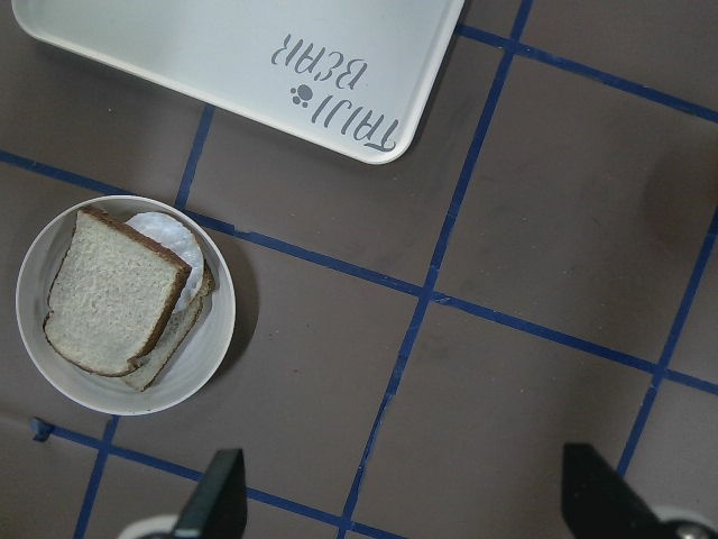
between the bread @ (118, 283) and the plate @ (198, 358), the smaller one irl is the bread.
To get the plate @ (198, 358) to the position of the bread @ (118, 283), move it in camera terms 5.8 centimeters left, 7.1 centimeters up and 3.5 centimeters back.
